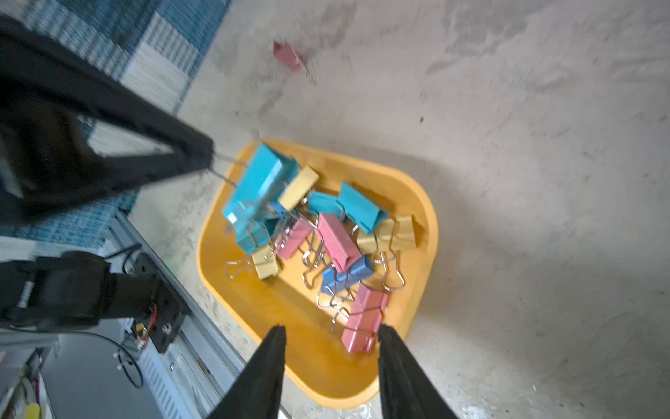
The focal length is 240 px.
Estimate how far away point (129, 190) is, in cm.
11.8
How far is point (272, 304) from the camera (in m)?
0.259
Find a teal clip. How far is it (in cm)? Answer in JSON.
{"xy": [366, 214], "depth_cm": 21.6}
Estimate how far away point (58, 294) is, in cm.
27.5
